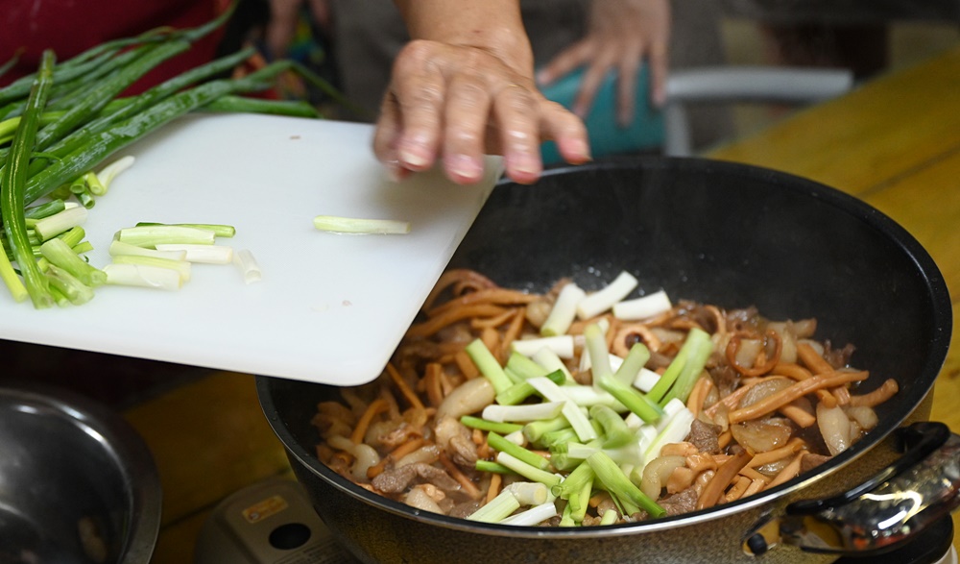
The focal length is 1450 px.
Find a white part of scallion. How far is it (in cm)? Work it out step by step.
Pixel: (165, 235)
Opposite edges: (117, 234), (215, 236)
Size in the image = √((215 − 117)² + (236 − 234)²) = 98 px
True size ≈ 4.9 cm
Distance from the camera = focal length × true size ÷ size in the image = 1450 × 4.9 ÷ 98 = 72.5 cm
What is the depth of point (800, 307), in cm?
84.0
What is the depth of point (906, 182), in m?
1.066
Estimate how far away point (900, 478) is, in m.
0.613
